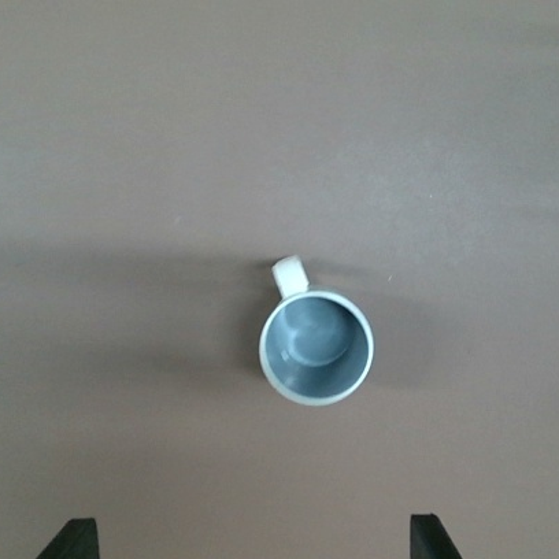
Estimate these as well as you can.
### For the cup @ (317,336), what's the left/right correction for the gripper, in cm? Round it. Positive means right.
4

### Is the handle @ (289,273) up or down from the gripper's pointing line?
up

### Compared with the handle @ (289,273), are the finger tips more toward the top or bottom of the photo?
Bottom

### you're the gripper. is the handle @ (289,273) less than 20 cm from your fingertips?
No

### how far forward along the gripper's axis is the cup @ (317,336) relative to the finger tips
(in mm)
307

